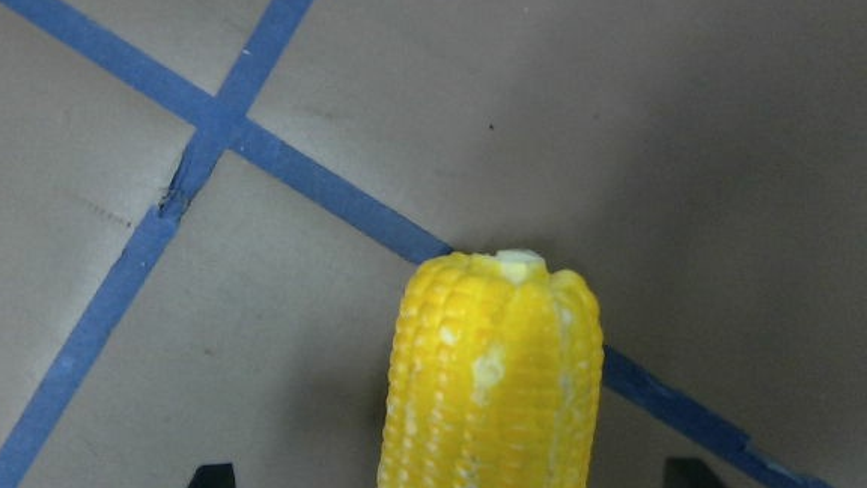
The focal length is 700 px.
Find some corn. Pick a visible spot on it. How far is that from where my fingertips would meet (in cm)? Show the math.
Where the fingertips would meet: pixel (443, 477), depth ≈ 16.0 cm
Corn: pixel (497, 348), depth ≈ 15.4 cm
Forward = object depth - fingertip depth = 15.4 - 16.0 = -0.6 cm
Right of the fingertips ≈ 1.1 cm
Down from the fingertips ≈ -3.1 cm
Total distance = √(forward² + right² + down²) = √((-0.6)² + 1.1² + (-3.1)²) = 3.3 cm
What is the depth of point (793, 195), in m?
0.194
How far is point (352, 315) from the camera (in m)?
0.199
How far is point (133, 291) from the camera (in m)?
0.200
